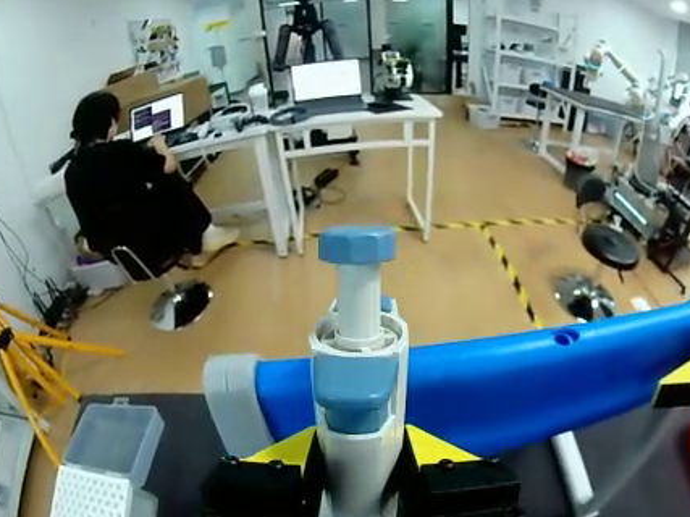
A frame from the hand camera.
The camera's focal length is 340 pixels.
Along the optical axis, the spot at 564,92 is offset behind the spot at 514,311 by 93 centimeters.
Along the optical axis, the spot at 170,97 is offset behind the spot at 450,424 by 143 centimeters.
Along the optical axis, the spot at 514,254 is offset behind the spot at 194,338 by 27 centimeters.
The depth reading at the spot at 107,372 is 136 centimeters.
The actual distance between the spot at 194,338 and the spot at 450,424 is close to 159 centimeters.
